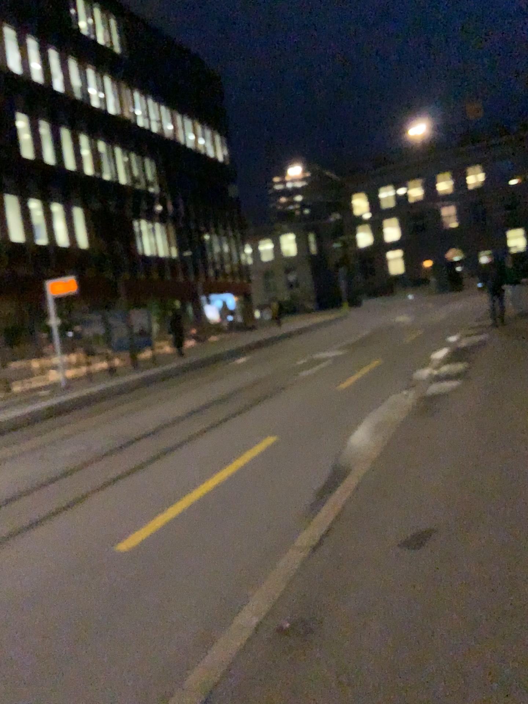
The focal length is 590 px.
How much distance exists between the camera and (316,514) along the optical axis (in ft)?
13.7

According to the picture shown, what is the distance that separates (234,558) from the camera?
12.6 ft

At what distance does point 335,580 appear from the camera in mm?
3113

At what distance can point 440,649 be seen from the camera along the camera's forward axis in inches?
94.6

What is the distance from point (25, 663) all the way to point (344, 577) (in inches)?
65.4

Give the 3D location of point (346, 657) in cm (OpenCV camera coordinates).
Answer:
(34, 128, 244)

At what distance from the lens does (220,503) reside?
4.90m

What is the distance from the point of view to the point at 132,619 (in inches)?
128

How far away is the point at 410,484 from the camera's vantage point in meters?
4.38

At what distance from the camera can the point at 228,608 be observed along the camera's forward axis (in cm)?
322

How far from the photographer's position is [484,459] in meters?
4.61

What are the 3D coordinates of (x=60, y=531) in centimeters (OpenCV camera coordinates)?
(-162, 150, 477)

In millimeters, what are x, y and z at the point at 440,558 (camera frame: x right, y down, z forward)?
(941, 1136, 3156)

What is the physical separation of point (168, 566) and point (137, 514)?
114cm
